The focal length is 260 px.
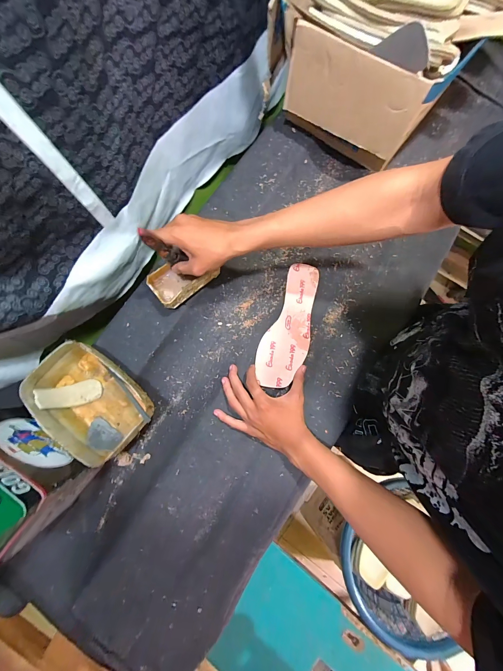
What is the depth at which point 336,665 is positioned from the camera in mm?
657

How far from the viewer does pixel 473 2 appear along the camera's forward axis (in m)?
0.427

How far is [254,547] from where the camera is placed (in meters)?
0.433

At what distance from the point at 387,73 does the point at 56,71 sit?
477 millimetres

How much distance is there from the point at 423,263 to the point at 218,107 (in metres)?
0.647

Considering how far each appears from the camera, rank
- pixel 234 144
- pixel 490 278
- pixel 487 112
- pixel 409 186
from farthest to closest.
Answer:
pixel 234 144 > pixel 487 112 > pixel 409 186 > pixel 490 278

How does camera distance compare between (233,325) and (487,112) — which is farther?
(487,112)

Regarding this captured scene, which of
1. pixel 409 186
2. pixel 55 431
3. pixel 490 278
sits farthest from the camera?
pixel 55 431

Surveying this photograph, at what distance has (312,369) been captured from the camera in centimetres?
48.5

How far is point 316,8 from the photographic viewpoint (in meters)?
0.432

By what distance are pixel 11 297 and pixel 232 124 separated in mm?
729

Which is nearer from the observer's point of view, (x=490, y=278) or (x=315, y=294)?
(x=490, y=278)

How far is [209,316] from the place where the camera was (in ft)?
1.715

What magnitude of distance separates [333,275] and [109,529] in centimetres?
61.4

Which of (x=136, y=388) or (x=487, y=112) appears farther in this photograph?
(x=487, y=112)

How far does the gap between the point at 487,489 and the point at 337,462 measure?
22.2cm

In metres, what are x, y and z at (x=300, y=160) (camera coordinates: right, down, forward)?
(0.107, -0.386, 0.576)

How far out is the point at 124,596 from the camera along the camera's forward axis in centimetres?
41.8

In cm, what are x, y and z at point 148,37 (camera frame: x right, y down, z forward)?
(-18.1, -52.3, 46.0)

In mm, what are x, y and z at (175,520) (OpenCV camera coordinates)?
(-127, 309, 436)

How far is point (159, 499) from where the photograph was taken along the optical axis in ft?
1.465

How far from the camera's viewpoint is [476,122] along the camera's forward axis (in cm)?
60.5

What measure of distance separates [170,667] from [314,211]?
28.19 inches
